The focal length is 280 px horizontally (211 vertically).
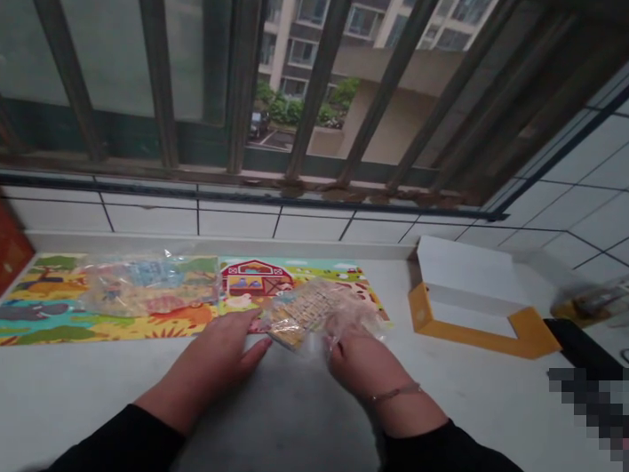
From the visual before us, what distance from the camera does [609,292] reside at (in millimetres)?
572

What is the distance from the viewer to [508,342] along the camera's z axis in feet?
1.722

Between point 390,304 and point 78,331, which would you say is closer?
point 78,331

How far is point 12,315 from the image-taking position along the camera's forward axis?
0.345m

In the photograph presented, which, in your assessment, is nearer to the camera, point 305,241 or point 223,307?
point 223,307

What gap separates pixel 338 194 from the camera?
0.546 m

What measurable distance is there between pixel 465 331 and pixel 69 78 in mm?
746

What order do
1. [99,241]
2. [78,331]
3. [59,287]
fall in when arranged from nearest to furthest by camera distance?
[78,331] < [59,287] < [99,241]

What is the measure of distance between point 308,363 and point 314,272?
24.5cm

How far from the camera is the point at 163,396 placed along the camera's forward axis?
0.257 meters

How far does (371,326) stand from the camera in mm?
482

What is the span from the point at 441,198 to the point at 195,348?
56.0cm

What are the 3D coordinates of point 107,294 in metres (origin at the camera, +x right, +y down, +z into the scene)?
(-0.330, 0.123, 0.413)

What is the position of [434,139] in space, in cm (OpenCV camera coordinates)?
(28.0, -29.9, 75.0)

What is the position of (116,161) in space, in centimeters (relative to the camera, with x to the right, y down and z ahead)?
(-30.9, -15.4, 43.3)

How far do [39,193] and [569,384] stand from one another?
3.079ft

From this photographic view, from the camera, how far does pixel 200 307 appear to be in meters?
0.441

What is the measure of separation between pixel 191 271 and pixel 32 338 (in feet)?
0.812

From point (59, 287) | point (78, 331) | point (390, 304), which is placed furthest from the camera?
point (390, 304)

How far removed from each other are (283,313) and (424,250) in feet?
1.250

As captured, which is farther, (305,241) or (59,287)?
(305,241)

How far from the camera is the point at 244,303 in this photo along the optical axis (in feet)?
1.555

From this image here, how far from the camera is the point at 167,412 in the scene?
0.806ft
